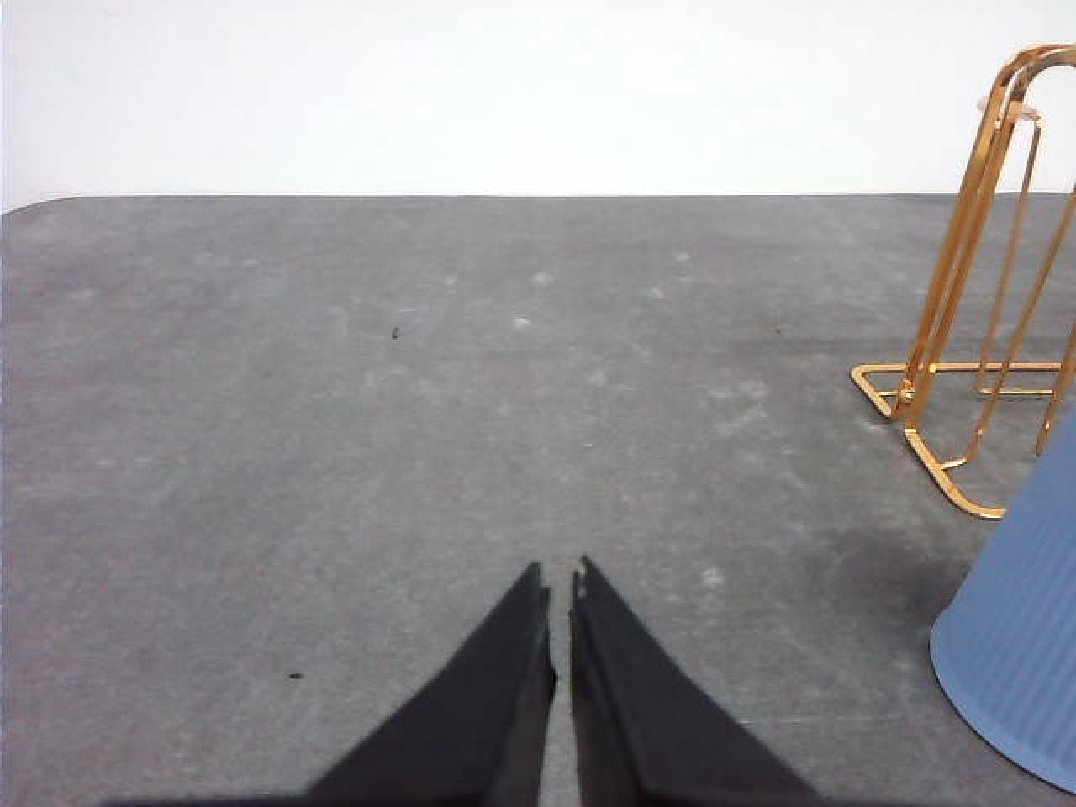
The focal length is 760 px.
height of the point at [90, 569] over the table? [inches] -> 0.0 inches
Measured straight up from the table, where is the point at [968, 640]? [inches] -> 0.8 inches
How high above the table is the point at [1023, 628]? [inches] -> 1.5 inches
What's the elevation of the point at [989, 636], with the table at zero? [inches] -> 1.1 inches
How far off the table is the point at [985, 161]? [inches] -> 5.2 inches
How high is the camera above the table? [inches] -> 8.2 inches
